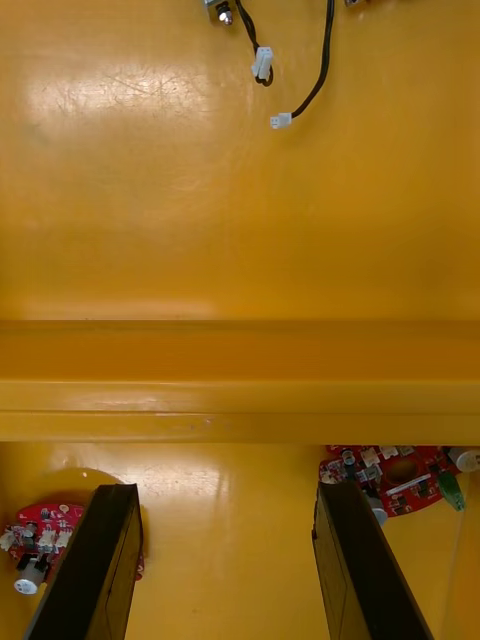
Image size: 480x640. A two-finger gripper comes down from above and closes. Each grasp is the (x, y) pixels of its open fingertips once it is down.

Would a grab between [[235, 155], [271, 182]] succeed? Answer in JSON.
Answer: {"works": false, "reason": "misses"}

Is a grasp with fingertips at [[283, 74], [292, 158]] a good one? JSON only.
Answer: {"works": true}

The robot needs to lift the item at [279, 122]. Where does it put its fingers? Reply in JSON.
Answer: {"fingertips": [[277, 96], [313, 126]]}

